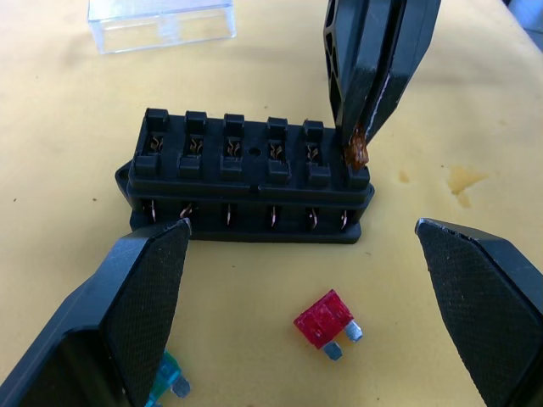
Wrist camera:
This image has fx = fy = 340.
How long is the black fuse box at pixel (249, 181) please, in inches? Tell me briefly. My estimate is 4.4 in.
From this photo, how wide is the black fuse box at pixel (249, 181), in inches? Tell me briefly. Somewhere near 2.1 in.
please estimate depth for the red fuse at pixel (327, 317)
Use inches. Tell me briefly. It's roughly 4.8 in from the lens.
